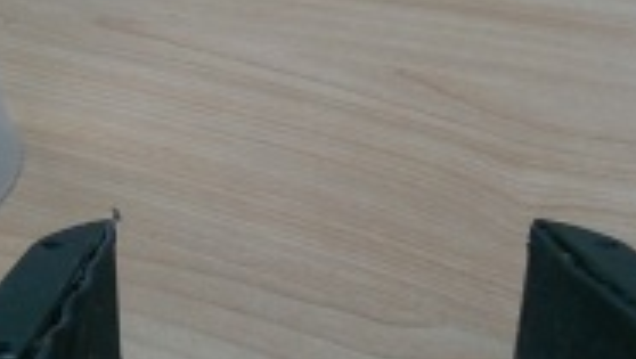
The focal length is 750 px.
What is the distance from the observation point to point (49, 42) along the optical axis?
27.6cm

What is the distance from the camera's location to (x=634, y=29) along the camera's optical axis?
27.4 cm

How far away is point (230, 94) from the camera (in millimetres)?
254

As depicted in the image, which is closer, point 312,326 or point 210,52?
point 312,326

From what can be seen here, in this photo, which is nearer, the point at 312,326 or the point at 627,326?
the point at 627,326

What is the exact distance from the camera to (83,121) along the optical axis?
9.65 inches

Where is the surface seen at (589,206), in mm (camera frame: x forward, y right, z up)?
(218, 77, -8)

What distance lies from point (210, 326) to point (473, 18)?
6.14 inches

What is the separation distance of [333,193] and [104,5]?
0.439 ft

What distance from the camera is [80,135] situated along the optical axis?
0.241m

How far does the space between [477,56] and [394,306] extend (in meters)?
0.108

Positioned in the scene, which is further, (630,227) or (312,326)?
(630,227)

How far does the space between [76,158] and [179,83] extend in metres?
0.046

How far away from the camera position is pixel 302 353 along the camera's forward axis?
18.5 centimetres

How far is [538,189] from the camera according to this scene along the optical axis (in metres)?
0.222

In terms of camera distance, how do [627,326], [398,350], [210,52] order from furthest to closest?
[210,52]
[398,350]
[627,326]

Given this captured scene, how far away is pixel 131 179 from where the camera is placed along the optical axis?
227 millimetres

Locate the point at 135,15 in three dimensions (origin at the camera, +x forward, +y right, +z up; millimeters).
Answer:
(286, -71, 63)

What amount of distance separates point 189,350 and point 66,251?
0.103 meters

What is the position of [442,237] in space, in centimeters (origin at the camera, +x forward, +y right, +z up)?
(21.1, 3.4, -1.6)

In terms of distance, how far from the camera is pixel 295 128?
242 millimetres

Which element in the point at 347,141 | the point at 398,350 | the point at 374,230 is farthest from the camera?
the point at 347,141

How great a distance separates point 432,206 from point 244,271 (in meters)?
0.058
